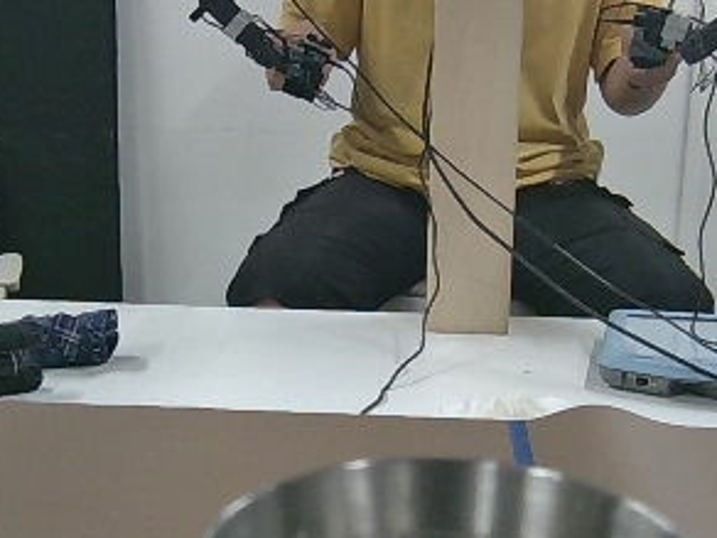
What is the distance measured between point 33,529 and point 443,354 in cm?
71.5

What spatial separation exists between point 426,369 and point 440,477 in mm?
872

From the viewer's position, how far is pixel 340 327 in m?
1.30

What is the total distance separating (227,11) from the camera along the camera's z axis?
1430mm

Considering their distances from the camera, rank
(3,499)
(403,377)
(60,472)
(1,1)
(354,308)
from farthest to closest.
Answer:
(1,1) > (354,308) > (403,377) > (60,472) > (3,499)

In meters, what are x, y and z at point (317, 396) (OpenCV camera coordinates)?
(-0.038, 0.119, 1.056)

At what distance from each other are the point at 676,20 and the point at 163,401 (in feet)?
2.56

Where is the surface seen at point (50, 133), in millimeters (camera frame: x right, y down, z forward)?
(-643, -281, 2387)

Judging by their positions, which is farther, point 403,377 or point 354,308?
point 354,308

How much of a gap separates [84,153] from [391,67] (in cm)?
92.4

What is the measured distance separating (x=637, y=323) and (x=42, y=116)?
154.7 cm

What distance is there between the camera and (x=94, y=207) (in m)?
2.42

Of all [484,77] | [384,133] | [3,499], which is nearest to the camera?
[3,499]

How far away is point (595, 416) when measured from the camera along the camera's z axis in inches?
26.70

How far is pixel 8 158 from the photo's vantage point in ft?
7.84

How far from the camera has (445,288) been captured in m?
1.27

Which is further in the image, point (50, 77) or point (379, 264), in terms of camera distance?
point (50, 77)

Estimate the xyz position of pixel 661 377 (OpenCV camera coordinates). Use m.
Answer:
(0.281, 0.101, 1.062)

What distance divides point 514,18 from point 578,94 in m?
0.54

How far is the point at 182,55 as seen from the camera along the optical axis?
248.3 cm

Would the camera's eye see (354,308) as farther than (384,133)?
No

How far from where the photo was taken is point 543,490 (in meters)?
0.26

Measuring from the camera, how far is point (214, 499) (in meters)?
0.56
